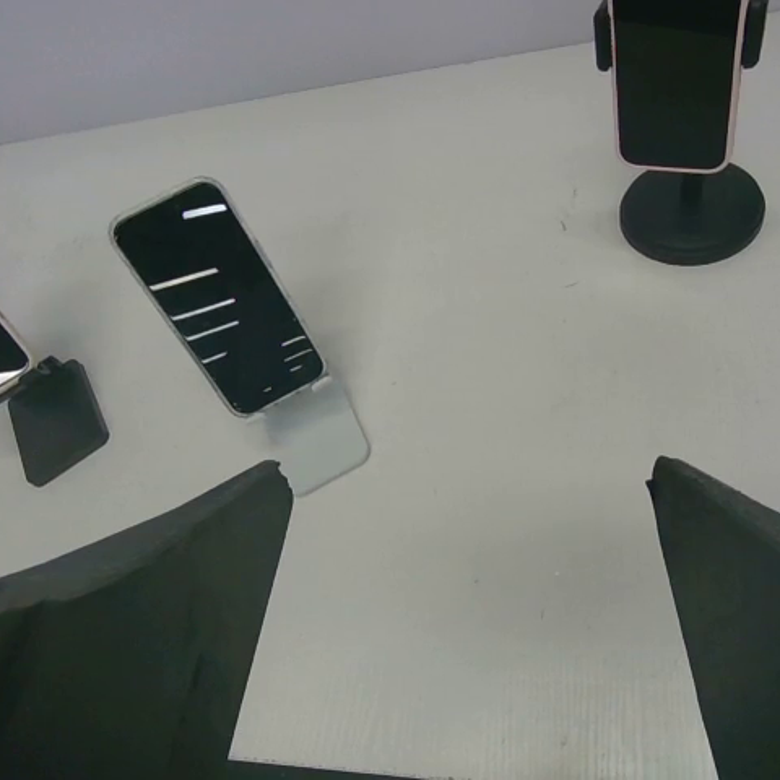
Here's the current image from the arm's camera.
> Were the phone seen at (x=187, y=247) moved across to the gripper's other side, would it appear left of the gripper in the image?
no
> Suppose the phone gets flicked horizontally so it crosses the whole picture before leaving. Does it go left or right?
right
